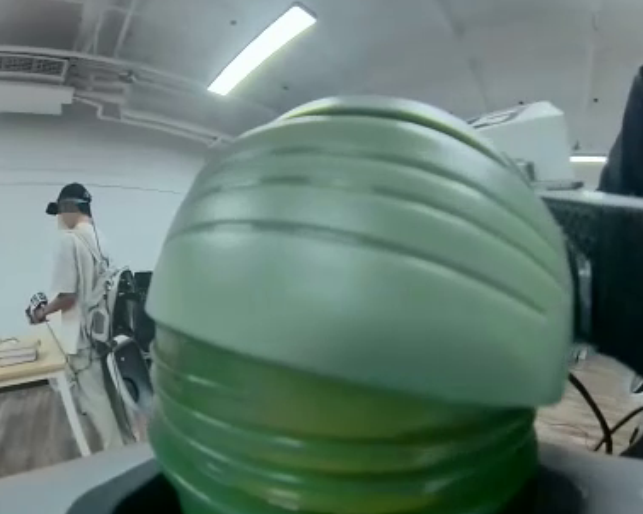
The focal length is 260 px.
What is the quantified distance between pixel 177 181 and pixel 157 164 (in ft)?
1.103

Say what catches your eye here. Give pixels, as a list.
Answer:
- screw ridges (344, 450)

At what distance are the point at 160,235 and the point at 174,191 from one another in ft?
1.948

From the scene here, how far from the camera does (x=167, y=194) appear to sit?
3046mm

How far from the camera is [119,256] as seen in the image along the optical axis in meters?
2.619

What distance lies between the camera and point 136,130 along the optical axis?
2.716 m

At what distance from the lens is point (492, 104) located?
122.88 inches

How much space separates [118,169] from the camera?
8.515 feet

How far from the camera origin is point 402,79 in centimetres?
306.7

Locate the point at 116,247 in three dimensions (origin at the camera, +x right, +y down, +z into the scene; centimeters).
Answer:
(-237.9, -20.1, 259.2)

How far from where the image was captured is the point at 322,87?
3.377 metres

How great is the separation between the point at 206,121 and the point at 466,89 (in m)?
3.444

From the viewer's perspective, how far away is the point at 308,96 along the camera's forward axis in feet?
11.715

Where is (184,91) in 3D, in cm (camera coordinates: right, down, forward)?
(-159.6, -201.0, 268.1)
